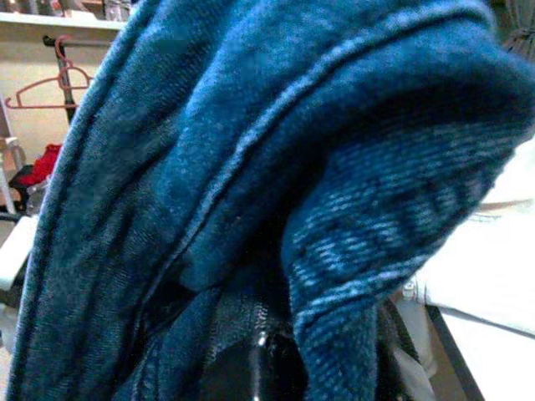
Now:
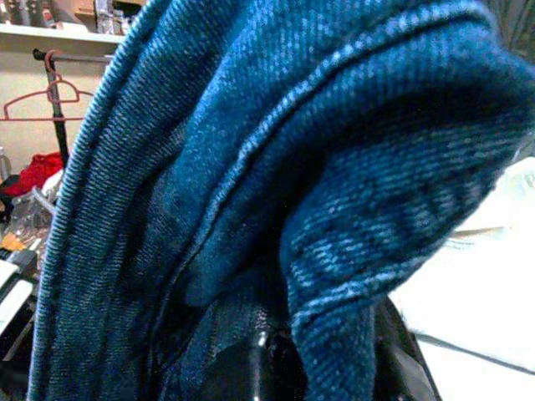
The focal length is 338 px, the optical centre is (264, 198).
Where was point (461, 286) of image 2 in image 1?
[484, 259]
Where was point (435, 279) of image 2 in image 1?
[458, 252]
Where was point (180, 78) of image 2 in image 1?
moved
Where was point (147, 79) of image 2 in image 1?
moved
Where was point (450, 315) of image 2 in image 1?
[474, 288]
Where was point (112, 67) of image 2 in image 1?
moved
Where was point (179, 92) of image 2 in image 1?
moved
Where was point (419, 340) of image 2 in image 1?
[441, 313]
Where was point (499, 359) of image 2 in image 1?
[526, 332]
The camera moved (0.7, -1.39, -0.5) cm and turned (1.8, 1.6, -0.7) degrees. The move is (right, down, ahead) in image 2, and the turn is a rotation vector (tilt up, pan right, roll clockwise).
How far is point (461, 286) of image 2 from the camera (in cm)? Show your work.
Same point in image 1: (484, 259)
Lens distortion: small
With the camera's turn undone = (484, 259) rotated by (-1.8, -1.6, 0.7) degrees = (471, 271)
Parallax in y = 271 − 286 = -15 px
Pixels from centre = 271 − 198 = 73 px
Depth = (focal length × move down − pixels from centre × move ahead) ÷ parallax = (338 × (-1.39) − 73 × (-0.5)) ÷ (-15) = (-469.82 − (-36.5)) ÷ (-15) = -433.32 ÷ (-15) = 28.9 cm
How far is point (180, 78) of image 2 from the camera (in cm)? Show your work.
Same point in image 1: it moved, so can't triangulate
Estimated depth ≈ 6.3 cm
